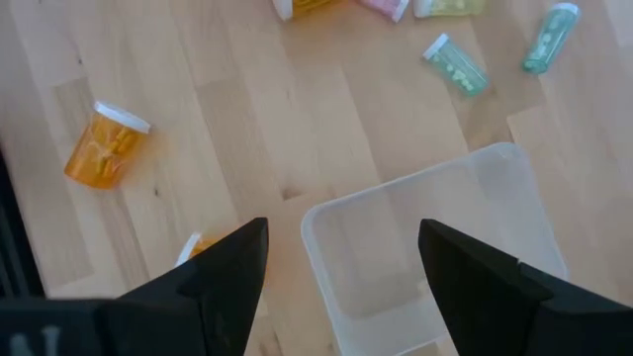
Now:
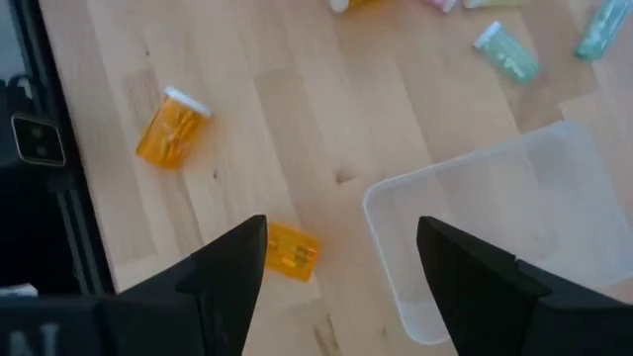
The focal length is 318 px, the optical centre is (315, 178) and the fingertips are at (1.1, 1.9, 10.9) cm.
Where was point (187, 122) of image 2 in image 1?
[122, 138]
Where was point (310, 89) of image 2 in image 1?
[255, 102]
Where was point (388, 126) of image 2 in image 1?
[336, 140]
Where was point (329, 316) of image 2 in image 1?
[276, 334]
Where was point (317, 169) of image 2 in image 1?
[263, 184]
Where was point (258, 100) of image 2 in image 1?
[201, 113]
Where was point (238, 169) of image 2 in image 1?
[181, 186]
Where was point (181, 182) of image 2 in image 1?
[120, 200]
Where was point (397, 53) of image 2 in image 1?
[346, 65]
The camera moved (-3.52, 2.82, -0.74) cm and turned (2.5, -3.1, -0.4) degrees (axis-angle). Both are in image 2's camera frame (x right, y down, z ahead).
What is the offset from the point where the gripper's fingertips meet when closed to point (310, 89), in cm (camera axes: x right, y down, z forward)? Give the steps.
Match in image 1: (255, 102)
Lens distortion: small
Corrected for the turn = (255, 102) rotated by (-2.5, 3.1, 0.4) degrees = (274, 117)
Parallax in x = 274 − 310 = -36 px
Pixels from centre = 274 − 315 = -41 px
Depth = (focal length × move right − pixels from centre × move ahead) ÷ parallax = (318 × (-3.52) − (-41) × (-0.74)) ÷ (-36) = (-1119.36 − 30.34) ÷ (-36) = -1149.7 ÷ (-36) = 31.9 cm
Right of the camera = (x − centre x) × depth ÷ focal length = (310 − 315) × 31.9 ÷ 318 = -0.5 cm
Down from the camera = (y − centre y) × depth ÷ focal length = (89 − 178) × 31.9 ÷ 318 = -8.9 cm
From the fingertips = (right, down, depth) − fingertips = (-0.5, -8.9, 31.9) − (1.1, 1.9, 10.9) = (-1.6, -10.8, 21.0) cm
Between the fingers? no
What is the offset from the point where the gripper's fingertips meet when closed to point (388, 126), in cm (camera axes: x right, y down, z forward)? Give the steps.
Match in image 1: (336, 140)
Lens distortion: small
Corrected for the turn = (336, 140) rotated by (-2.5, 3.1, 0.4) degrees = (353, 154)
Parallax in x = 353 − 388 = -35 px
Pixels from centre = 353 − 315 = 38 px
Depth = (focal length × move right − pixels from centre × move ahead) ÷ parallax = (318 × (-3.52) − 38 × (-0.74)) ÷ (-35) = (-1119.36 − (-28.12)) ÷ (-35) = -1091.24 ÷ (-35) = 31.2 cm
Right of the camera = (x − centre x) × depth ÷ focal length = (388 − 315) × 31.2 ÷ 318 = 7.2 cm
Down from the camera = (y − centre y) × depth ÷ focal length = (126 − 178) × 31.2 ÷ 318 = -5.1 cm
From the fingertips = (right, down, depth) − fingertips = (7.2, -5.1, 31.2) − (1.1, 1.9, 10.9) = (6.1, -7.0, 20.3) cm
Between the fingers? no
